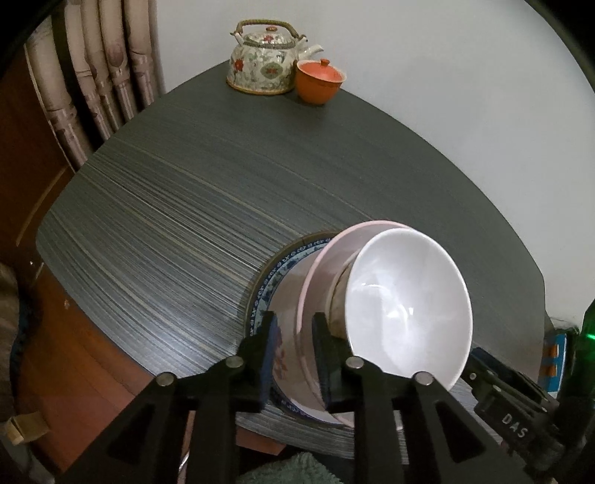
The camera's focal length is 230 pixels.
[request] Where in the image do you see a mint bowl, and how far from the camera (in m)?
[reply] I don't see a mint bowl.
[request] what depth is the floral teapot at
I need it in m.
[reply] Looks like 0.266 metres.
[request] At what distance from the camera does the surface at <233, 301> appear? I need it in m.
[reply] Roughly 0.209 metres.
[request] whats closer to the camera the surface at <320, 325> or the surface at <428, 149>
[reply] Going with the surface at <320, 325>.
[request] Any blue-rimmed plate in view?
[reply] yes
[request] How far back from the lens is the white bowl near <409, 305>? I need it in m.
[reply] Depth: 0.163 metres.
